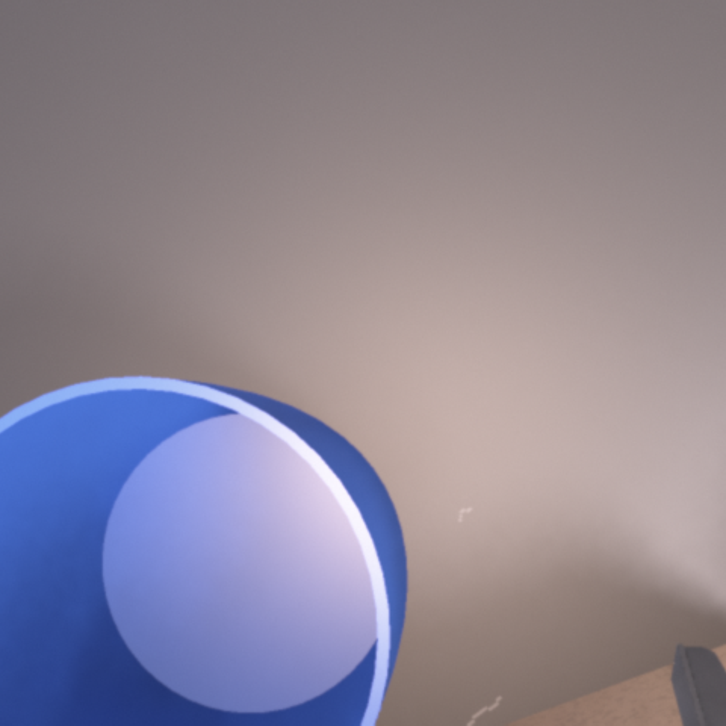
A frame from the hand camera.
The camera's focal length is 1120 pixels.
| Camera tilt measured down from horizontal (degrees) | 82° |
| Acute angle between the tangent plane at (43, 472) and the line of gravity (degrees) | 3° |
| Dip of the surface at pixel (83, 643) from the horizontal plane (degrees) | 84° |
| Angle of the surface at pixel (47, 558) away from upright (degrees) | 4° |
